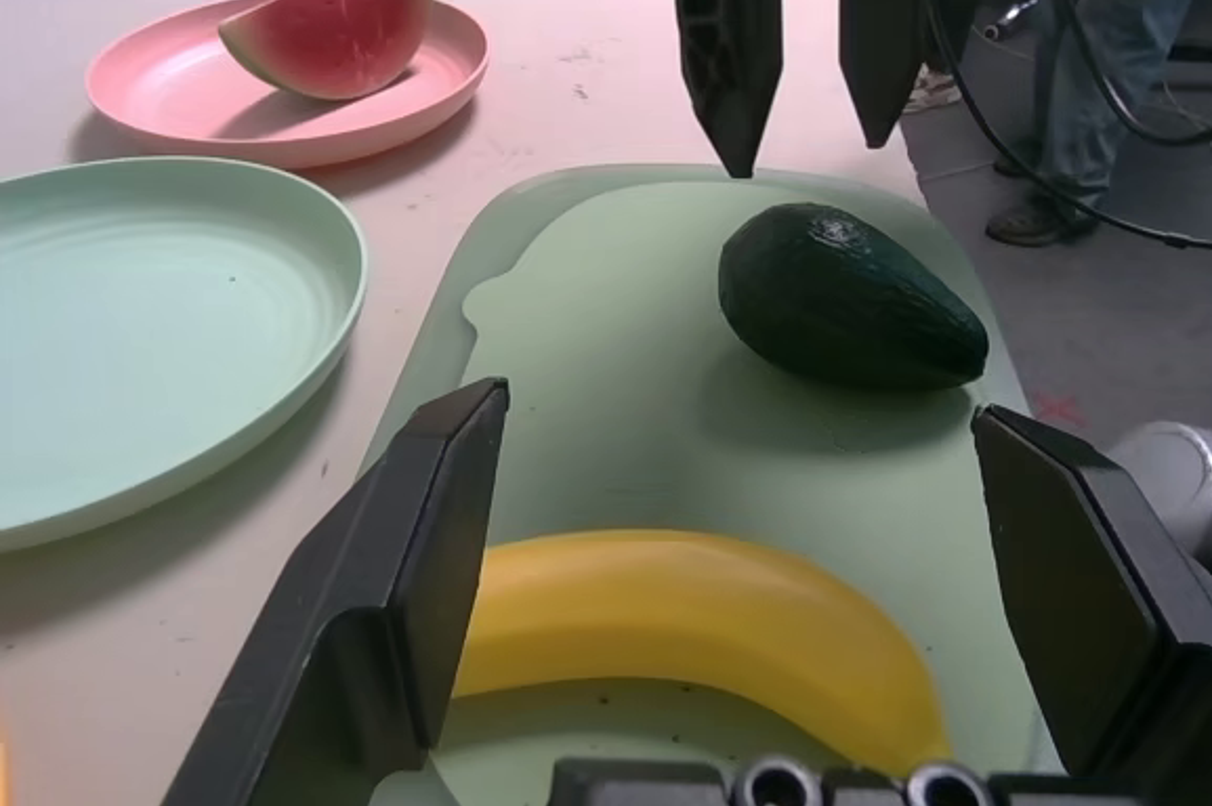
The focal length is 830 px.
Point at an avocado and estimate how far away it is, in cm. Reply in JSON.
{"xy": [824, 294], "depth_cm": 26.8}
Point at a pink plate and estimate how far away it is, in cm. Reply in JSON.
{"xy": [171, 85], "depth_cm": 46.4}
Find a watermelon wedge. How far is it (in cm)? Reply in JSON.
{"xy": [332, 38], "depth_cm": 43.3}
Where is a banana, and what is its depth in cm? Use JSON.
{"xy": [736, 616], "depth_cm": 20.0}
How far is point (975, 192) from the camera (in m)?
2.01
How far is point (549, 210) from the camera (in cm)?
38.8
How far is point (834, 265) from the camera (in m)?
0.27
